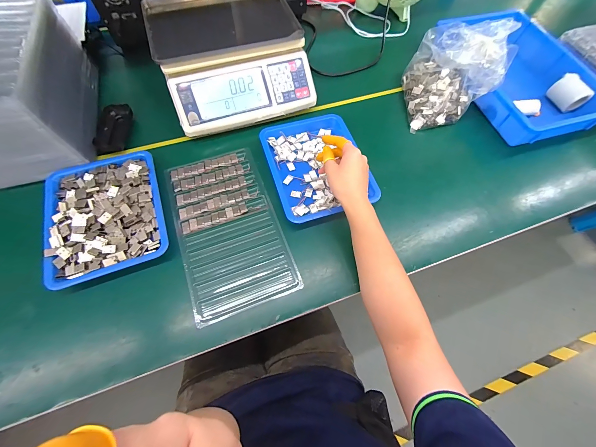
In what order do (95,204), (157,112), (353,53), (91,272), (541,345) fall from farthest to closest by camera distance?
(541,345) > (353,53) > (157,112) > (95,204) > (91,272)

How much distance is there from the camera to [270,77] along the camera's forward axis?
0.50m

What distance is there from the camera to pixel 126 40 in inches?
22.63

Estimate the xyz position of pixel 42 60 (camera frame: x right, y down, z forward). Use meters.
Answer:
(-0.412, -0.263, 0.406)

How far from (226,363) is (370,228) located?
15.03 inches

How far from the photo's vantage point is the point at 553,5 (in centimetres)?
93.2

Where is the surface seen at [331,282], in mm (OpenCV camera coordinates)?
(54, 95, 404)

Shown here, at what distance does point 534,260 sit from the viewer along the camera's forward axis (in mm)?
1206

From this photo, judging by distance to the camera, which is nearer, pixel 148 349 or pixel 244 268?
pixel 244 268

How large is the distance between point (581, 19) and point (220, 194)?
4.314 feet

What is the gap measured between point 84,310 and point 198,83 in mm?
437

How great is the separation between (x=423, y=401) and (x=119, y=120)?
701 mm

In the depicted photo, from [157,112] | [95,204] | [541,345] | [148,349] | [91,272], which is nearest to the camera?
[91,272]

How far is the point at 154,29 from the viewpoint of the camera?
0.49m

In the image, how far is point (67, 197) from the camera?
1.376 ft

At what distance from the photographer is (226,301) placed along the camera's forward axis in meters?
0.39

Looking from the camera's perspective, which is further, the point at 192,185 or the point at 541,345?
the point at 541,345

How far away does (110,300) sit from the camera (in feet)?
1.35

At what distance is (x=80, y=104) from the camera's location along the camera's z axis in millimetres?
465

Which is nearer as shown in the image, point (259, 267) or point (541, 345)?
point (259, 267)

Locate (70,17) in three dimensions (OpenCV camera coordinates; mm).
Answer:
(-517, -469, 573)

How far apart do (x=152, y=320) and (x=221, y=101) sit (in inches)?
16.86

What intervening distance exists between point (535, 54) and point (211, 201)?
856mm
